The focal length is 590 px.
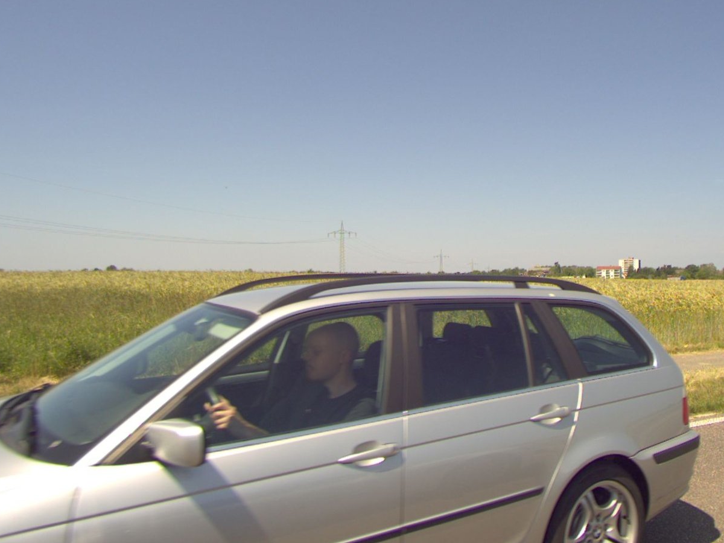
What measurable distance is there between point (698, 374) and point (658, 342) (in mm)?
295

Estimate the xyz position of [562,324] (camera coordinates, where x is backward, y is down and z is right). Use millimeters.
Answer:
(-2795, 247, 1010)

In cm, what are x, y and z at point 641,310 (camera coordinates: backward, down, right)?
(-310, 21, 157)

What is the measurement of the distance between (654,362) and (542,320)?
0.59 meters

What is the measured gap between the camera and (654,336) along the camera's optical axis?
2.99 meters

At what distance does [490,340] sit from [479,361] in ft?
0.56

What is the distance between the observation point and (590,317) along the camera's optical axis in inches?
129

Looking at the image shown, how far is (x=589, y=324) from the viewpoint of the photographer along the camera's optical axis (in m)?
3.26

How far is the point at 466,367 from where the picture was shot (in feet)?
13.8

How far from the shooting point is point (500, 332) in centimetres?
427

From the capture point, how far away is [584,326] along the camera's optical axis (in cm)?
325

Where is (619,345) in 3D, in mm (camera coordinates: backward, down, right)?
(-3232, 405, 1505)

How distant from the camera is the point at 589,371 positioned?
3.06m

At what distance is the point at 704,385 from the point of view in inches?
119

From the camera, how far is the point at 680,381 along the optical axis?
9.67ft
